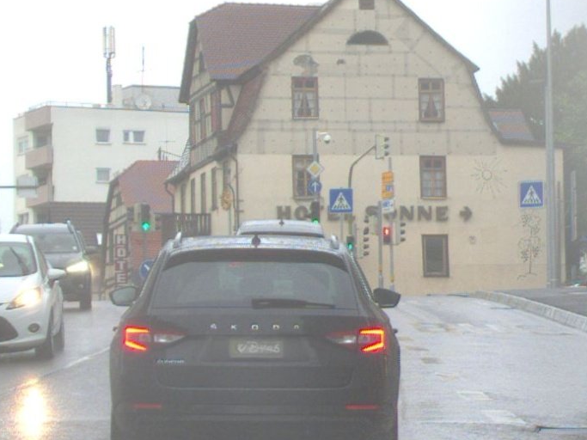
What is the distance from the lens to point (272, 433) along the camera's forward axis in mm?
17031

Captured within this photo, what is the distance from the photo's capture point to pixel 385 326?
16.9 m

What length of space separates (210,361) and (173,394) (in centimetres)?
30

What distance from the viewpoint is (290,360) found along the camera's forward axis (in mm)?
17004

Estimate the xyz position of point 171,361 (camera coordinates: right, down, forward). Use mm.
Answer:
(-705, 811, 17035)

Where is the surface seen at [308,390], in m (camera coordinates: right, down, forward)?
(0.08, 0.98, 17.02)

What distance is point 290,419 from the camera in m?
17.0

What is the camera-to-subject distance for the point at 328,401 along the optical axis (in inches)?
669

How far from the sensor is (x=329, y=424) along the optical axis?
56.0 ft

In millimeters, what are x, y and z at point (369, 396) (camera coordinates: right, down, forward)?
(442, 1018, 17075)

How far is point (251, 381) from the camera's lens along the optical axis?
55.9 ft

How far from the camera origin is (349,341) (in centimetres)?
1708

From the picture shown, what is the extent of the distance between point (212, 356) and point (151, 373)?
14.4 inches

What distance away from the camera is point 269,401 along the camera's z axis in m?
17.0
